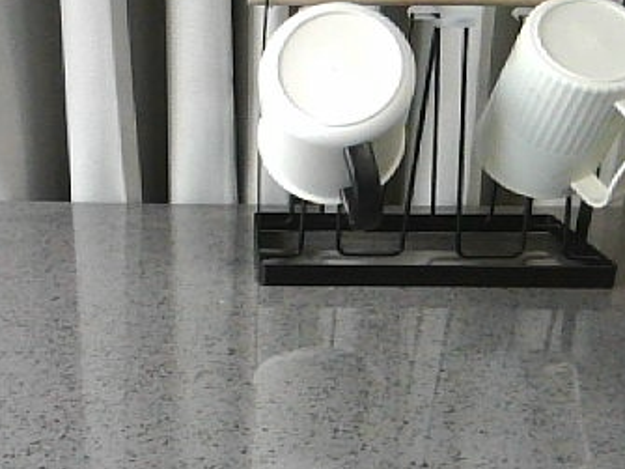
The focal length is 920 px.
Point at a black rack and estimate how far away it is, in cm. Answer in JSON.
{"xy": [310, 243], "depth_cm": 65.3}
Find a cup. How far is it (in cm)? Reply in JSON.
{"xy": [579, 66], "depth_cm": 50.6}
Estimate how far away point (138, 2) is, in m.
0.734
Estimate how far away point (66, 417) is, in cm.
40.6
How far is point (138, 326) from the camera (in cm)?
50.9
